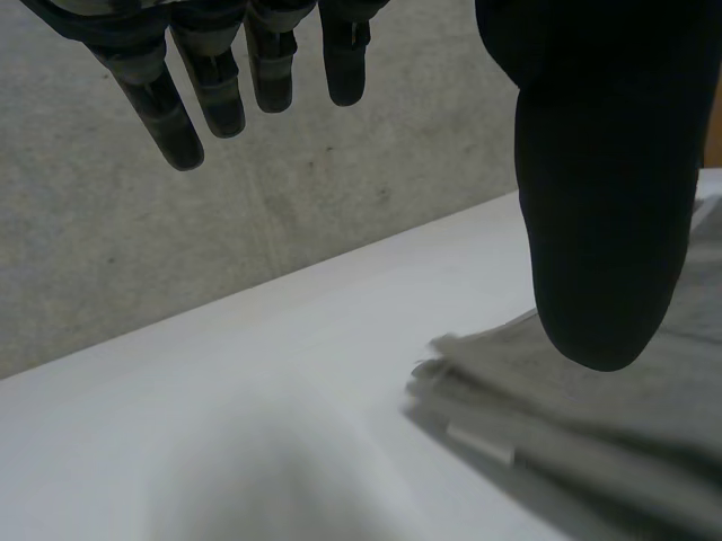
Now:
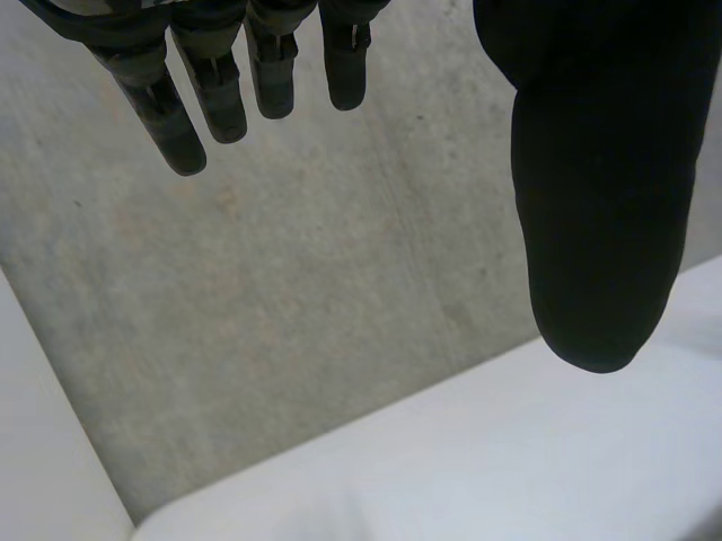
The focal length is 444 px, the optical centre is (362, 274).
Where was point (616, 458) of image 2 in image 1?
[421, 313]
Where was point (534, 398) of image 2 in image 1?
[351, 284]
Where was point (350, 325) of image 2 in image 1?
[146, 206]
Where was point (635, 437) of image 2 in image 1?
[442, 297]
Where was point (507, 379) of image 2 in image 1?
[328, 274]
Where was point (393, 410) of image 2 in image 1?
[198, 311]
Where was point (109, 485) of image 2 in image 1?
out of view
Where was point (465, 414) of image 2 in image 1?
[276, 304]
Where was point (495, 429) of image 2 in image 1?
[305, 310]
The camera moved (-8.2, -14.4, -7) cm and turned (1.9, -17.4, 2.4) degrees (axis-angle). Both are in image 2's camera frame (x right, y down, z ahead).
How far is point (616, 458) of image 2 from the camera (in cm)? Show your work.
Match in image 1: (421, 313)
Lens distortion: small
Without the rotation = (421, 313) rotated by (-1.9, 17.4, -2.4) degrees = (571, 327)
Shift in y = 327 - 458 = -131 px
Pixels from centre = 327 - 274 = 53 px
Depth = (focal length * move down - pixels from centre * move ahead) / shift = (444 * (-14.4) - 53 * (-7)) / (-131) = (-6393.6 - (-371)) / (-131) = -6022.6 / (-131) = 46.0 cm
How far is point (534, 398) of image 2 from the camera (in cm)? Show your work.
Match in image 1: (351, 284)
Lens distortion: small
Without the rotation = (351, 284) rotated by (-1.9, 17.4, -2.4) degrees = (490, 297)
Shift in y = 297 - 398 = -101 px
Pixels from centre = 297 - 274 = 23 px
Depth = (focal length * move down - pixels from centre * move ahead) / shift = (444 * (-14.4) - 23 * (-7)) / (-101) = (-6393.6 - (-161)) / (-101) = -6232.6 / (-101) = 61.7 cm
